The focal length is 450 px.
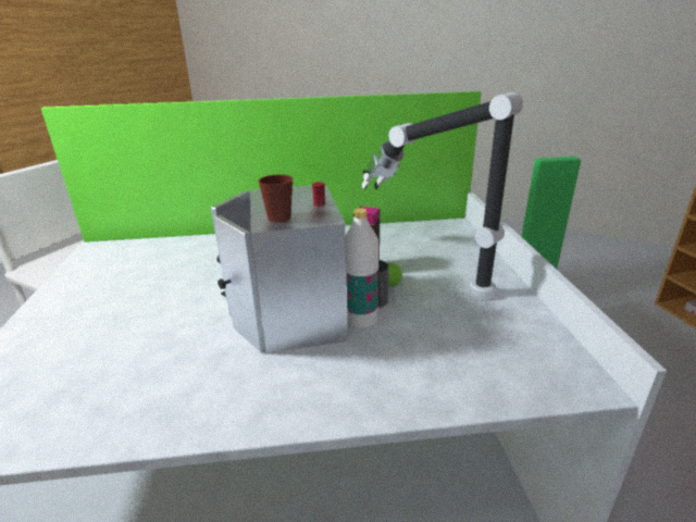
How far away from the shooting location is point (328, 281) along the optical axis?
1.05m

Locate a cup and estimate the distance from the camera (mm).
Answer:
[276, 196], 971 mm

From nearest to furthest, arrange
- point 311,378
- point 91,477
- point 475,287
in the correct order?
point 311,378, point 475,287, point 91,477

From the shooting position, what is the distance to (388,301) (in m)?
1.30

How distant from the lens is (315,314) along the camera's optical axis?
1084mm

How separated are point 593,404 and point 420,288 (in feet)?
1.81

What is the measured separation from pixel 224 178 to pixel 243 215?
558mm

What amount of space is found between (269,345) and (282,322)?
0.07 meters

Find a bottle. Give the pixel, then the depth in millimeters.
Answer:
(361, 272), 1114 millimeters

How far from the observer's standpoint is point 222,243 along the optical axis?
1062 millimetres

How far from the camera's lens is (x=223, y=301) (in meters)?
1.32

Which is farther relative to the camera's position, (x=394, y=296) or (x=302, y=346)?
(x=394, y=296)

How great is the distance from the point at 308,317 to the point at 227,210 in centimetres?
33.7

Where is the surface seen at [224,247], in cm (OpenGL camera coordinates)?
(-28.9, 3.2, -106.0)

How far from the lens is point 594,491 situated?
3.624 ft

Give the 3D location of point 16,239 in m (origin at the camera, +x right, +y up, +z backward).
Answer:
(-1.404, 0.090, -1.923)

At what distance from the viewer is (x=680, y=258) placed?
2.30 m

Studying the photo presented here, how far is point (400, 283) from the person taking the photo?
1389mm
